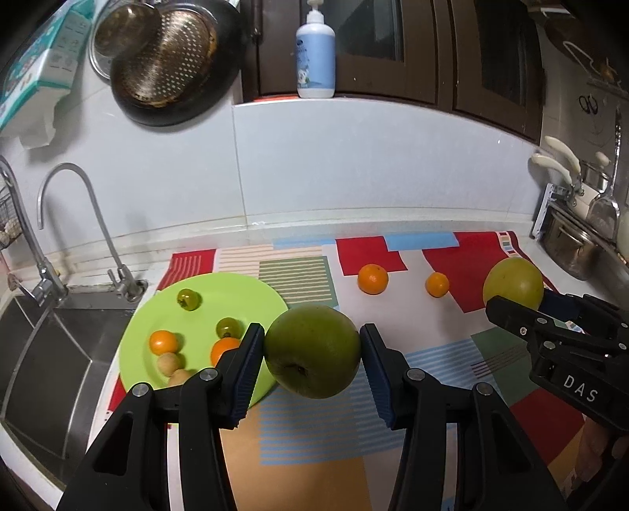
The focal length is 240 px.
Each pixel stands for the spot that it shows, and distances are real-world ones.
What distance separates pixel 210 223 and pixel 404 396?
1.323 ft

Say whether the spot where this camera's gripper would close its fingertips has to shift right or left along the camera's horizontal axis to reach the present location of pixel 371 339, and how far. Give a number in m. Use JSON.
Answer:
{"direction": "right", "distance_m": 0.026}

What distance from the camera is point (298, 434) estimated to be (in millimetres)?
175

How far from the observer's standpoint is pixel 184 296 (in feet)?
0.922

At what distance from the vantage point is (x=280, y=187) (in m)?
0.371

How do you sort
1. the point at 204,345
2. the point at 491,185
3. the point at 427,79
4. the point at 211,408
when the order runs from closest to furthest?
the point at 211,408 → the point at 204,345 → the point at 427,79 → the point at 491,185

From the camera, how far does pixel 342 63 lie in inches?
12.02

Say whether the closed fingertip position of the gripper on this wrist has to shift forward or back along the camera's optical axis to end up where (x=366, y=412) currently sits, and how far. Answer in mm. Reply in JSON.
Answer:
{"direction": "forward", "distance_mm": 60}

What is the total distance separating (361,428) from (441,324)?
168 millimetres

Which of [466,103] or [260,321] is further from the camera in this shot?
[466,103]

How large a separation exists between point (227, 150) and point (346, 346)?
340 mm

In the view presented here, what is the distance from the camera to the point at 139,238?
0.380 m

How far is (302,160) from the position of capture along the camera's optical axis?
347 millimetres

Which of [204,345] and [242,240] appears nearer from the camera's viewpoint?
[204,345]

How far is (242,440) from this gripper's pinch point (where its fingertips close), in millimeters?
139

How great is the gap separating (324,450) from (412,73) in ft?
1.868

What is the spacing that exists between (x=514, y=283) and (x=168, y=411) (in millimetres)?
195

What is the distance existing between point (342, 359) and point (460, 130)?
1.457 feet

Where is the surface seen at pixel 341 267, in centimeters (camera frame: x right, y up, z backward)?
(4.6, 0.0, -36.7)

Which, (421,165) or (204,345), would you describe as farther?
(421,165)

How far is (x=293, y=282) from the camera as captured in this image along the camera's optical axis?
0.344 meters

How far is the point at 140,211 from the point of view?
355mm

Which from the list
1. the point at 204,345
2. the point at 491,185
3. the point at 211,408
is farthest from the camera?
the point at 491,185

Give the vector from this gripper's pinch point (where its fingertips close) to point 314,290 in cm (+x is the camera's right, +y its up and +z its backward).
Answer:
(0.4, 0.2, -20.0)

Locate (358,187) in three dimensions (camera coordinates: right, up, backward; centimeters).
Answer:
(7.8, 13.2, -38.3)

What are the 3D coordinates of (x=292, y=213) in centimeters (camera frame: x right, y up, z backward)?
(-3.3, 9.1, -40.0)

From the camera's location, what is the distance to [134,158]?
29.5 cm
